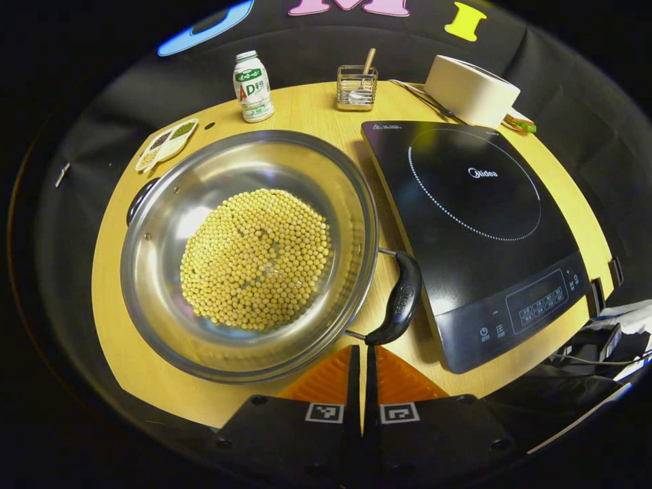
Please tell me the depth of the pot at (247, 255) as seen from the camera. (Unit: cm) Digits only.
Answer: 23.1
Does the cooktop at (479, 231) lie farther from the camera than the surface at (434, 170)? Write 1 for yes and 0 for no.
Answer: 0
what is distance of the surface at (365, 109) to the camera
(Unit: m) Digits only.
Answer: 0.341
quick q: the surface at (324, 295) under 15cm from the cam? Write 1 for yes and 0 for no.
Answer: 0
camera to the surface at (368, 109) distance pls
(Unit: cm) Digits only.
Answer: 34.0
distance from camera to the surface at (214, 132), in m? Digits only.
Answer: 0.374
